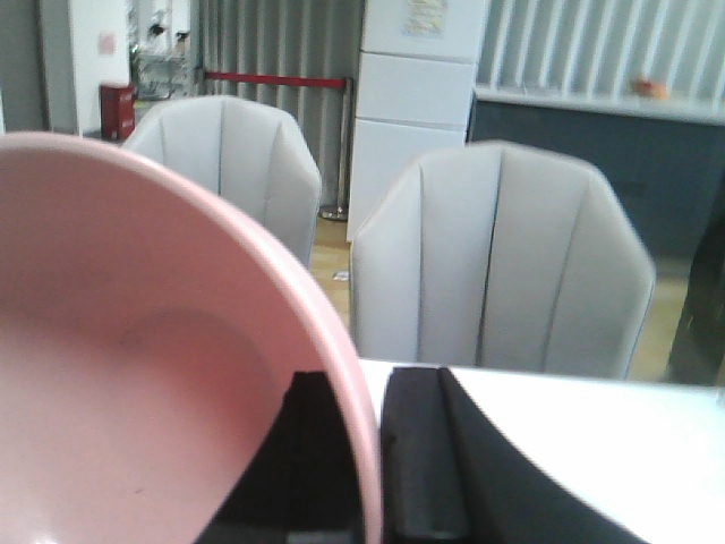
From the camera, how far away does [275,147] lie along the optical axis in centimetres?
139.3

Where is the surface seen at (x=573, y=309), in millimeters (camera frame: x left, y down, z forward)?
(-356, 85, 933)

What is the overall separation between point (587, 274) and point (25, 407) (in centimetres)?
89.5

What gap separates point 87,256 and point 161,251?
0.063 feet

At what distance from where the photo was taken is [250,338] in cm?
14.2

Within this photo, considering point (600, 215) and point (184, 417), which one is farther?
point (600, 215)

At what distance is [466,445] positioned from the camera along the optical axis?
0.082 m

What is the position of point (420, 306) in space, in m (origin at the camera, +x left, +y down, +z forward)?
(-0.111, 0.086, 1.005)

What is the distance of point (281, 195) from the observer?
1.383 metres

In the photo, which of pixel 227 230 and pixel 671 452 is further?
pixel 671 452

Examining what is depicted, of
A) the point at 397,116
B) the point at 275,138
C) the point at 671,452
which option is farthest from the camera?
the point at 397,116

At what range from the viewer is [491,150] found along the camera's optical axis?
1027mm

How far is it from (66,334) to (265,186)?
1.288 meters

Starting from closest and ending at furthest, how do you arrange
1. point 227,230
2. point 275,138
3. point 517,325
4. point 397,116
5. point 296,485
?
point 296,485
point 227,230
point 517,325
point 275,138
point 397,116

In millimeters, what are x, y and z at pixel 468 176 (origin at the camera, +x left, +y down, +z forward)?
(-195, -148, 1001)

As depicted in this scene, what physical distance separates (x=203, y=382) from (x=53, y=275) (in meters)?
0.046

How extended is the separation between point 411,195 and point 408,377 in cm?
88.4

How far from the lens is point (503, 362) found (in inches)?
39.83

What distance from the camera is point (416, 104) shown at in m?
2.814

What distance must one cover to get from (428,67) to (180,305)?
2.794 metres

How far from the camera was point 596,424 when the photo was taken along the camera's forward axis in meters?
0.493

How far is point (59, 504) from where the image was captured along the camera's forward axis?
0.143 metres

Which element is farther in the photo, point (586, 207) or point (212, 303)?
point (586, 207)
